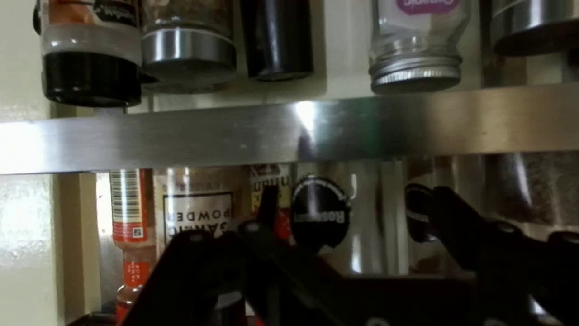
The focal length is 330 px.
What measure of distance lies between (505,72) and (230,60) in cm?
16.1

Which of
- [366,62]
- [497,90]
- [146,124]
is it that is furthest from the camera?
[366,62]

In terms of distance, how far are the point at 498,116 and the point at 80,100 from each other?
0.613 feet

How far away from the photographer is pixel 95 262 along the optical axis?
24.0 cm

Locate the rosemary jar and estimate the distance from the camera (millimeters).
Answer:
[334, 218], 150 millimeters

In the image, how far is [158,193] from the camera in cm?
15.7

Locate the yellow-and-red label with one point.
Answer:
(284, 198)

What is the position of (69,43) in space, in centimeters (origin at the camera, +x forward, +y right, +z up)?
(15.4, -10.3, 5.6)

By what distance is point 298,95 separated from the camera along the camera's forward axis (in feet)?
0.718

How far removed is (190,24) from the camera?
14.7 centimetres

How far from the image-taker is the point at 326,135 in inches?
5.25

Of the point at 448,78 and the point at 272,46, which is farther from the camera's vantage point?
the point at 272,46

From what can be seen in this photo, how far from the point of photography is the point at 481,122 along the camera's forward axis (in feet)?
0.409

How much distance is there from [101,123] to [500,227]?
0.547ft

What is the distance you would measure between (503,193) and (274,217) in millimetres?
120

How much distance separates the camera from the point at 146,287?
0.089 meters

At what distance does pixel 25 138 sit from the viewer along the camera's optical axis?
0.503ft

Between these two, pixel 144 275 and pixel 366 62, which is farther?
pixel 366 62

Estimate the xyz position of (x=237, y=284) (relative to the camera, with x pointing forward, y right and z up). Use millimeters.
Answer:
(117, -19, -42)
